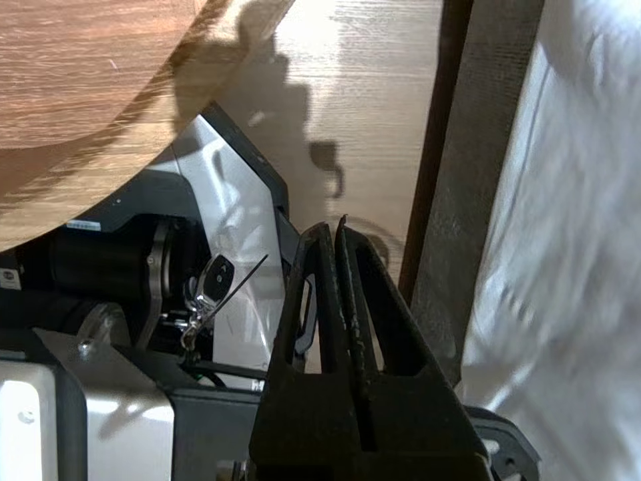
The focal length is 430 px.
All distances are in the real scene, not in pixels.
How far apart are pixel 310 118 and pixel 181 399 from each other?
0.55 meters

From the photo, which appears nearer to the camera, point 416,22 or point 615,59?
point 615,59

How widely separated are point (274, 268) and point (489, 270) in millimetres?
238

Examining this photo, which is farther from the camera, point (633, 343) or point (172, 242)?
point (172, 242)

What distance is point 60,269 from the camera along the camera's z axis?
594mm

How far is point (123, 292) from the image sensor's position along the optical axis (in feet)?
2.00

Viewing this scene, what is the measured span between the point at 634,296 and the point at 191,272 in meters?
0.49

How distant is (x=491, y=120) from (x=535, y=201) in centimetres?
14.1

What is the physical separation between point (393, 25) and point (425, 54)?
66 mm

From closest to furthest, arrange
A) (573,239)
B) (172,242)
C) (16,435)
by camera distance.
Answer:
1. (16,435)
2. (573,239)
3. (172,242)

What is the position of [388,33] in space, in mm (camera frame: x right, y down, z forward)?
(100, -313, 658)

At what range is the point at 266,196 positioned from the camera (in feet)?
1.59

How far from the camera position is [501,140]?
1.514 ft

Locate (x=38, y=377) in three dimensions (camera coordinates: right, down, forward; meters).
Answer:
(-0.172, 0.084, 0.245)

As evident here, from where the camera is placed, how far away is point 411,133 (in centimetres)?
72.5

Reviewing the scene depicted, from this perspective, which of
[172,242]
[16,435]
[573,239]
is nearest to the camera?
[16,435]

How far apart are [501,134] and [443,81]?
0.27 meters

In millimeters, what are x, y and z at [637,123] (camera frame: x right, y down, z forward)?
(205, -76, 296)

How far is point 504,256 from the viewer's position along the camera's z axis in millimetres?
443

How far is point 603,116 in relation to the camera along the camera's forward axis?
32.0cm

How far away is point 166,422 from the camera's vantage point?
0.25 meters

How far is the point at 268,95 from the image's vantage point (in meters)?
0.69

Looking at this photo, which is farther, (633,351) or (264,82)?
(264,82)
